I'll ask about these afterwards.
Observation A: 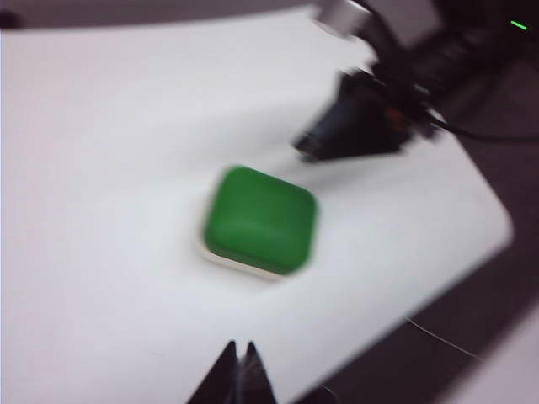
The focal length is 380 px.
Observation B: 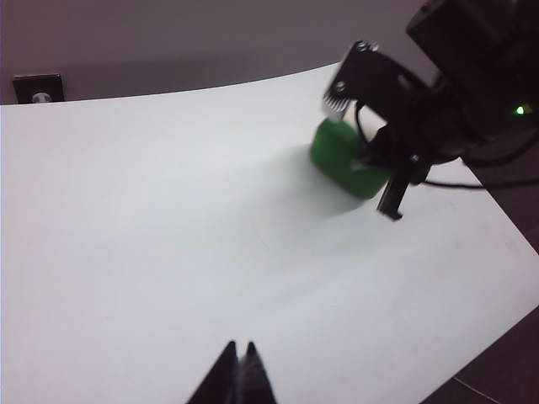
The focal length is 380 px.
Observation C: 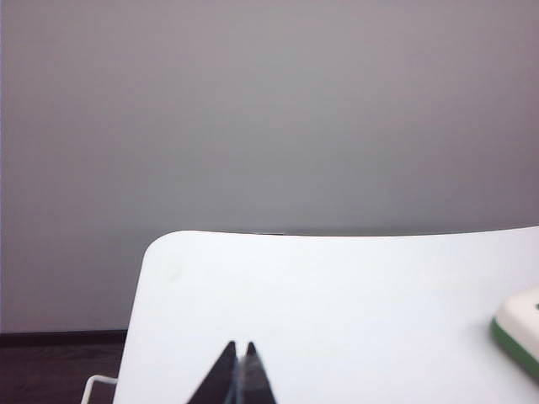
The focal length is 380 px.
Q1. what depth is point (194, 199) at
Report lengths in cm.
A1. The depth is 84.9 cm.

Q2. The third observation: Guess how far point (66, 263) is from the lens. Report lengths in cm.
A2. The depth is 93.7 cm.

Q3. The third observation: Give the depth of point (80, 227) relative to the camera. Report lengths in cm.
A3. Maybe 87.1 cm.

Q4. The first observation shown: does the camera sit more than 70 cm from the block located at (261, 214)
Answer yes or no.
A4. no

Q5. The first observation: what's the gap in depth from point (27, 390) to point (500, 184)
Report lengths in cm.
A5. Approximately 136.9 cm.

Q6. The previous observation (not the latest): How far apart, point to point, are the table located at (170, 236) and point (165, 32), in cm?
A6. It's about 56.9 cm.

